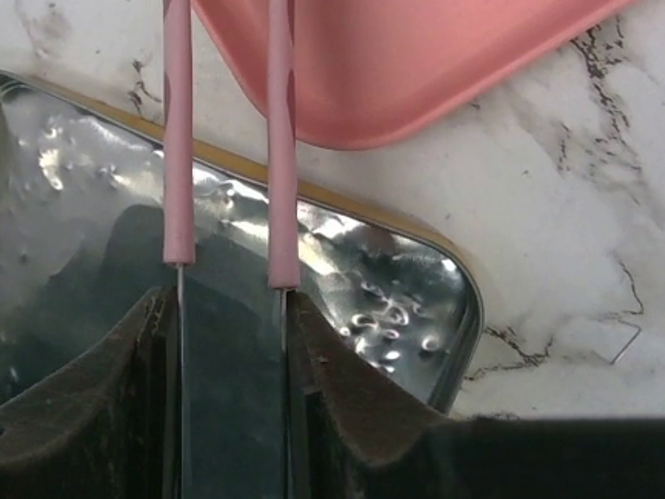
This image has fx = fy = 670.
Looking at this photo, what's the depth of the point at (465,378)? Round it. Don't use digits.
twenty centimetres

Looking at this photo, what's the depth of the silver lid at (65,231)? Round it. Don't use digits.
twenty-three centimetres

Looking at this photo, what's the depth of the point at (68,296)? Round it. Don't use digits.
twenty-three centimetres

Looking at this photo, what's the depth of the point at (22,487)? Round it. Don't use digits.
five centimetres

Looking at this photo, what's the depth of the point at (66,157)? Round it. Don't use digits.
twenty-two centimetres

Looking at this photo, what's the depth of the point at (119,102)? Round it. Don't use digits.
twenty-one centimetres

distance from camera to the point at (248,368)? Round it. Don't use digits.
twenty-two centimetres

Camera-to-point at (481,23) range? Round it. Don't use digits.
seventeen centimetres

